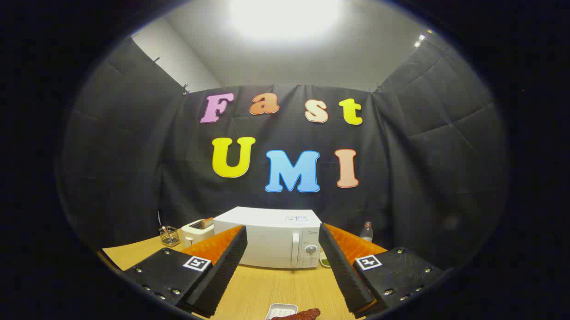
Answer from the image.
How far does the white microwave at (273, 244) lie from the point of view of this shot?
A: 8.4in
B: 17.2in
B
how much deeper in the frame is the spot at pixel (260, 79) than the white toaster at (197, 231)
A: 77.5in
B: 17.1in
C: 8.0in
D: 36.3in
A
Which is nearer in depth, the spot at pixel (193, 156) or the spot at pixel (196, 68)?
A: the spot at pixel (193, 156)
B: the spot at pixel (196, 68)
A
With the spot at pixel (264, 280) as zero, what's the depth of the spot at pixel (288, 65)?
A: 67.4in
B: 126.6in
C: 446.7in
D: 237.8in
A
Is the separation between the spot at pixel (278, 223) and the camera under 9in?
A: No
B: Yes
A
